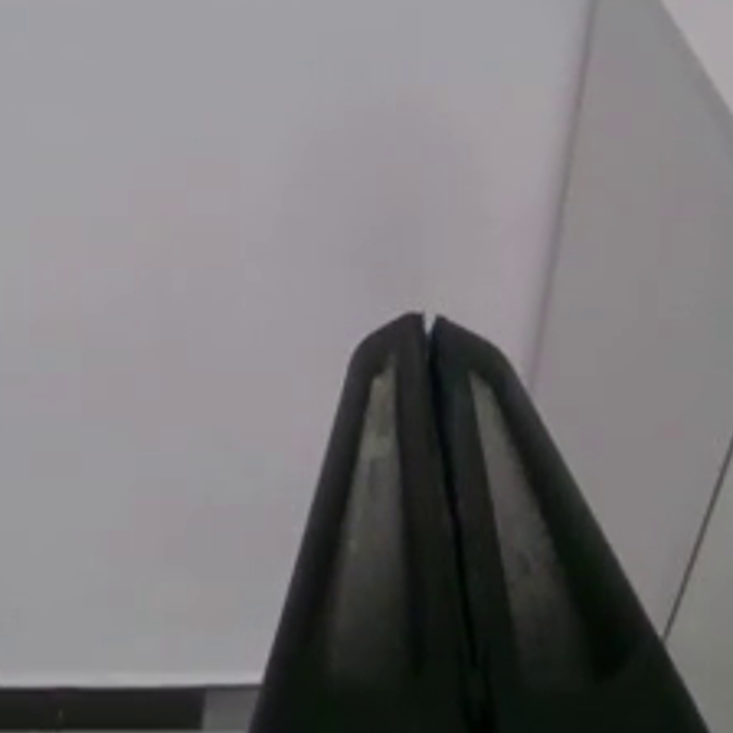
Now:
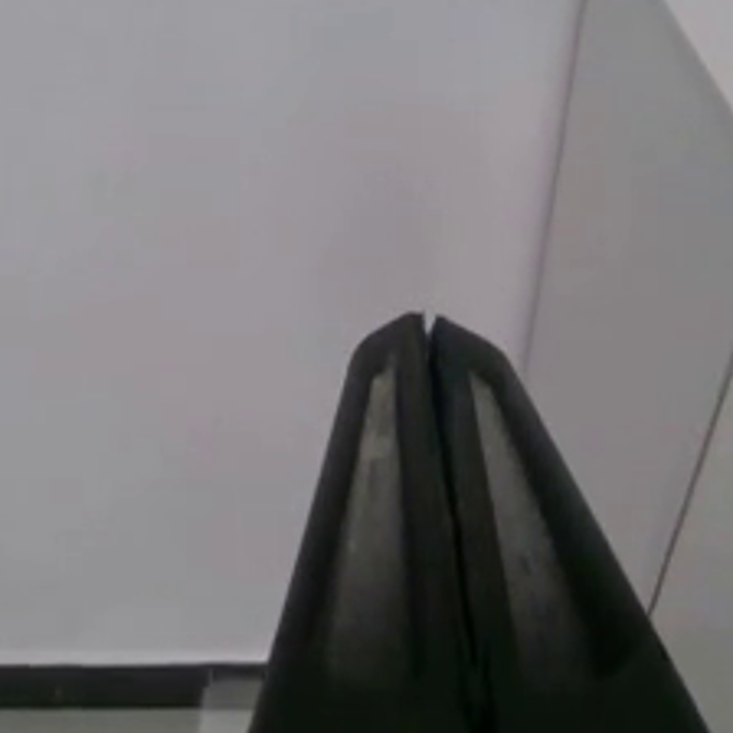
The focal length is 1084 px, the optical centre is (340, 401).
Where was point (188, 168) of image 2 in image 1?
[190, 189]
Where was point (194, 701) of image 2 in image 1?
[195, 723]
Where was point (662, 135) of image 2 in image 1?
[676, 161]
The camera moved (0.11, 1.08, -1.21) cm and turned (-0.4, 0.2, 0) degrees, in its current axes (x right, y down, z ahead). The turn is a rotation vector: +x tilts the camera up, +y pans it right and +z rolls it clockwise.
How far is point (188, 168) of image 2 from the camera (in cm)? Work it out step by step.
In image 1: (190, 189)
Lens distortion: small
With the camera's turn undone = (190, 189) rotated by (0.4, -0.2, 0) degrees = (186, 181)
Parallax in y = 181 − 168 = 13 px
Pixels from centre = 181 − 401 = -220 px
Depth = (focal length × move down − pixels from centre × move ahead) / parallax = (1084 × 1.08 − (-220) × (-1.21)) / 13 = (1170.72 − 266.2) / 13 = 904.52 / 13 = 69.6 cm
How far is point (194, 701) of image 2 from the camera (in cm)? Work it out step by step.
In image 1: (195, 723)
Lens distortion: small
With the camera's turn undone = (195, 723) rotated by (0.4, -0.2, 0) degrees = (191, 715)
Parallax in y = 715 − 701 = 14 px
Pixels from centre = 715 − 401 = 314 px
Depth = (focal length × move down − pixels from centre × move ahead) / parallax = (1084 × 1.08 − 314 × (-1.21)) / 14 = (1170.72 − (-379.94)) / 14 = 1550.66 / 14 = 110.8 cm
